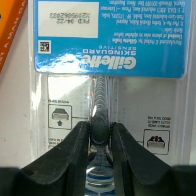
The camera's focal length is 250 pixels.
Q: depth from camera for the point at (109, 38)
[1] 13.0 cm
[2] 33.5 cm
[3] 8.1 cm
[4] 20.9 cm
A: [1] 13.0 cm
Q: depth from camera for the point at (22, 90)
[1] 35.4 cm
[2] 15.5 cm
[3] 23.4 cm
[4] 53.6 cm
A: [3] 23.4 cm
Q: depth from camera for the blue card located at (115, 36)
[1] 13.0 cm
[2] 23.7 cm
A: [1] 13.0 cm
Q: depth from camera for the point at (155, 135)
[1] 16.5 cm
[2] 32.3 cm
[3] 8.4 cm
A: [1] 16.5 cm
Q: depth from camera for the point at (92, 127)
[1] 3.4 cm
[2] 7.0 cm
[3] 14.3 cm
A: [3] 14.3 cm
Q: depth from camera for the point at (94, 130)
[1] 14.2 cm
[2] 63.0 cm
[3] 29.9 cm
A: [1] 14.2 cm
